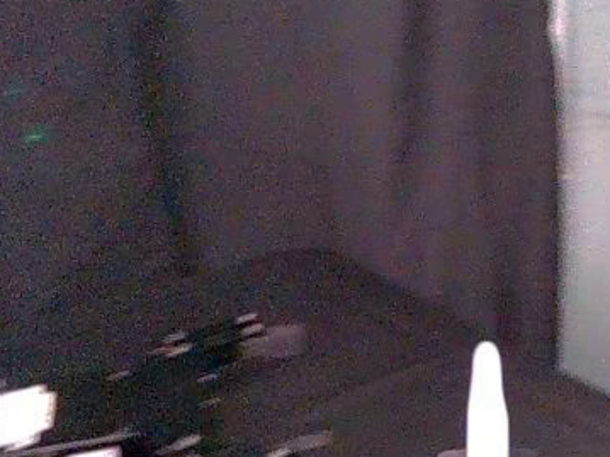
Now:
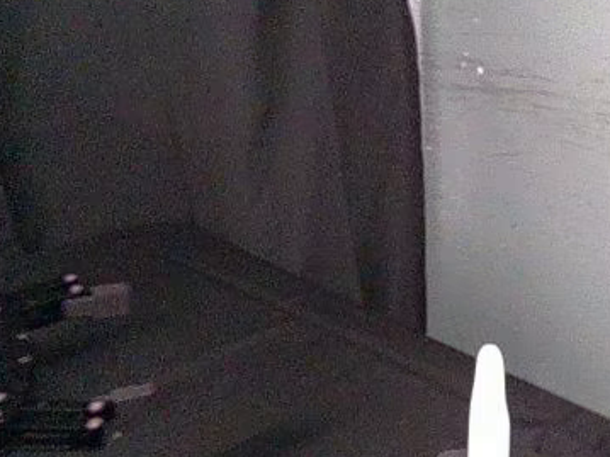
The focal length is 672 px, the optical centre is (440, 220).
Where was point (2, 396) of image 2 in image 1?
[196, 439]
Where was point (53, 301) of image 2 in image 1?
[232, 340]
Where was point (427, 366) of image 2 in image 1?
[579, 415]
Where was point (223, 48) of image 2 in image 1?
[369, 78]
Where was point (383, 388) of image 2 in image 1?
[535, 436]
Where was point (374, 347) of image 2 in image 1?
[523, 390]
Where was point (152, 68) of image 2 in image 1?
[302, 99]
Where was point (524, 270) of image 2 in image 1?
out of view
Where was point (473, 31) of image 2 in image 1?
out of view
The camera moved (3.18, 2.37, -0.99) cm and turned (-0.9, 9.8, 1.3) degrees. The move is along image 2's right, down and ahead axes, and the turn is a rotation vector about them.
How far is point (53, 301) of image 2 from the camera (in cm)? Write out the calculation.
In image 1: (232, 340)
Lens distortion: small
With the camera's turn undone = (232, 340) rotated by (0.9, -9.8, -1.3) degrees = (101, 344)
Parallax in x = 101 - 53 = 48 px
Pixels from centre = 101 - 440 = -339 px
Depth = (focal length · move right - pixels from centre · move ahead) / parallax = (672 · 3.18 - (-339) · (-0.99)) / 48 = (2136.96 - 335.61) / 48 = 1801.35 / 48 = 37.5 cm
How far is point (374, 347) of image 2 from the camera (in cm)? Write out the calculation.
In image 1: (523, 390)
Lens distortion: small
With the camera's turn undone = (523, 390) rotated by (0.9, -9.8, -1.3) degrees = (411, 377)
Parallax in x = 411 - 374 = 37 px
Pixels from centre = 411 - 440 = -29 px
Depth = (focal length · move right - pixels from centre · move ahead) / parallax = (672 · 3.18 - (-29) · (-0.99)) / 37 = (2136.96 - 28.71) / 37 = 2108.25 / 37 = 57.0 cm
